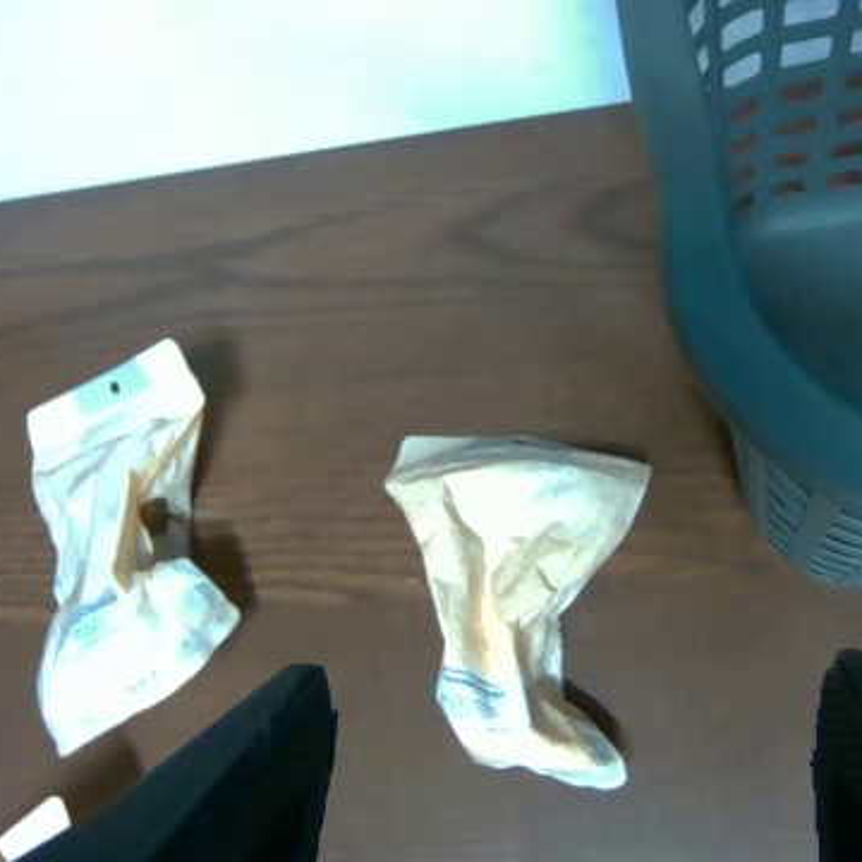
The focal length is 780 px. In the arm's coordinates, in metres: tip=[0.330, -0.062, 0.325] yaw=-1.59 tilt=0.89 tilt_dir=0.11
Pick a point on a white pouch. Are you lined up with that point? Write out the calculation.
White pouch: at (144, 621)
Spot straight below the gripper: (621, 765)
Offset right in the image ≈ -0.247 m
Offset up in the image ≈ 0.068 m
Image right, in the arm's axes = (cos(yaw), sin(yaw)) = (cos(-1.59), sin(-1.59)) = (-0.019, -1.000)
Image up, in the arm's axes = (-sin(yaw), cos(yaw)) = (1.000, -0.019)
Move = offset right · image right + offset up · image up = -0.247 · (-0.019, -1.000) + 0.068 · (1.000, -0.019) = (0.073, 0.246) m
Target = tip + move = (0.330, -0.062) + (0.073, 0.246) = (0.403, 0.184) m
Length of the move = √(0.073² + 0.246²) = 0.257 m
Lined up (within 0.02 m)? 0.257 ≥ 0.02, so no
